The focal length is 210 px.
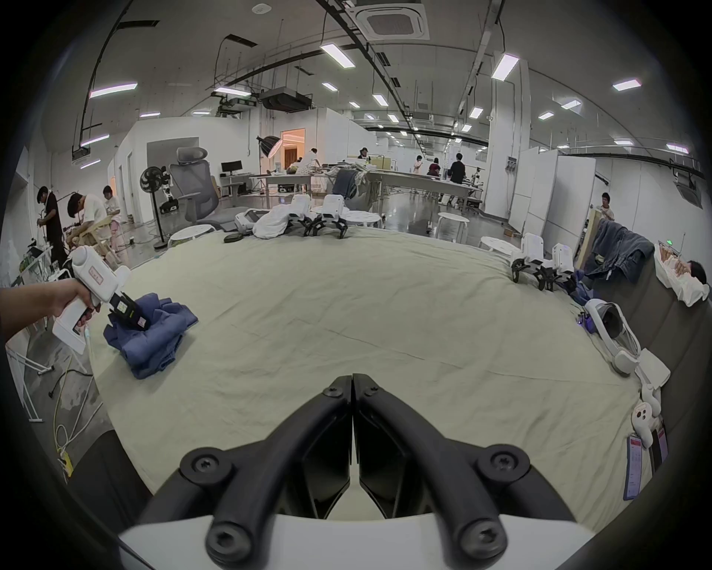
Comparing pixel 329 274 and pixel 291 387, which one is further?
pixel 329 274

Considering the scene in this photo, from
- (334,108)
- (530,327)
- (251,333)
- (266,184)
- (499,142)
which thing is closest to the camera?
(251,333)

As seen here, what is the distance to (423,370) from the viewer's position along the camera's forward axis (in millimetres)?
318

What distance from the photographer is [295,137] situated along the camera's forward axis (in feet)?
19.322

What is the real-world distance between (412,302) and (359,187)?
201.8 cm

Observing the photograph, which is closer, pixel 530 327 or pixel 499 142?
pixel 530 327

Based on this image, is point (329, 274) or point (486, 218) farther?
point (486, 218)

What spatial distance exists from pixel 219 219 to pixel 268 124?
278.93 inches

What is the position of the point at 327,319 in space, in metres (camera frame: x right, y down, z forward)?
(-0.059, 0.068, 0.419)

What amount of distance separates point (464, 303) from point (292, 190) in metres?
6.354

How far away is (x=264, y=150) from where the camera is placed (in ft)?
18.266

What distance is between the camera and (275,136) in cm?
591.2

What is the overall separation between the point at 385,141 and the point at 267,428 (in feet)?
25.639

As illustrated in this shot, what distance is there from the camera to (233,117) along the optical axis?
501.8 cm

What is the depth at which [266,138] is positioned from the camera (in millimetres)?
5391

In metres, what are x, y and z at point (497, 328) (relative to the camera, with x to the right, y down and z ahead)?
(0.327, 0.099, 0.410)

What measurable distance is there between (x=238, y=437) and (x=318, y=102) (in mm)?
8568

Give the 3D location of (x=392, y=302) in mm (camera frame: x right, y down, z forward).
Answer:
(84, 40, 483)

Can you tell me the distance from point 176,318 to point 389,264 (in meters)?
0.592

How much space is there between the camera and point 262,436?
0.204 meters

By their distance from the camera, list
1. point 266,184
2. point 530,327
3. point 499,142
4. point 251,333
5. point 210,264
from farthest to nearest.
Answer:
point 499,142
point 266,184
point 210,264
point 530,327
point 251,333

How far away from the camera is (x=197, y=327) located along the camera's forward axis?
1.166ft

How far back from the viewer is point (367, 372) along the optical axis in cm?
31.3
